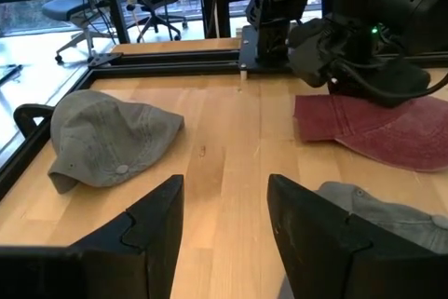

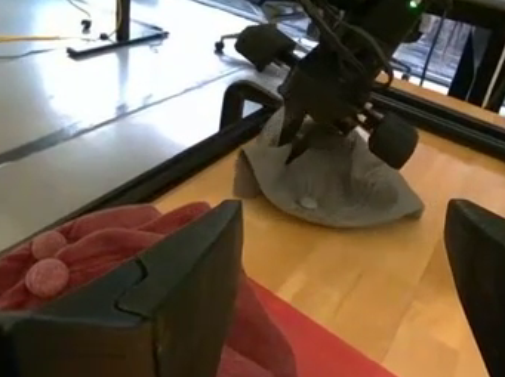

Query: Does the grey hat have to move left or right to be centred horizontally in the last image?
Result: left
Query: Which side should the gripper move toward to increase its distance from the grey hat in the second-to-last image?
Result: right
